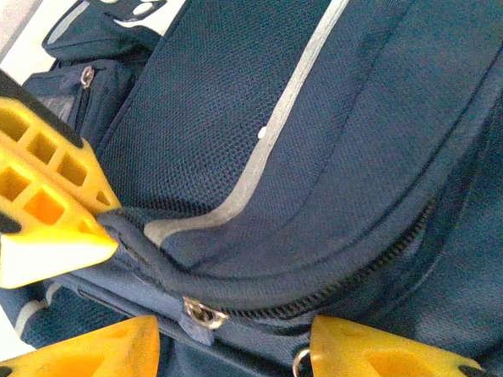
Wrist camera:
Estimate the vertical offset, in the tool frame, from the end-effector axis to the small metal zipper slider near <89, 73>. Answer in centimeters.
Up 5.9 centimeters.
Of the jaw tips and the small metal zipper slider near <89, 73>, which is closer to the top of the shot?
The small metal zipper slider near <89, 73>.
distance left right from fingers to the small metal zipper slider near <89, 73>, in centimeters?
Left 8.1 centimeters.
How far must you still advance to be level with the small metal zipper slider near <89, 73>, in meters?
0.132 meters.
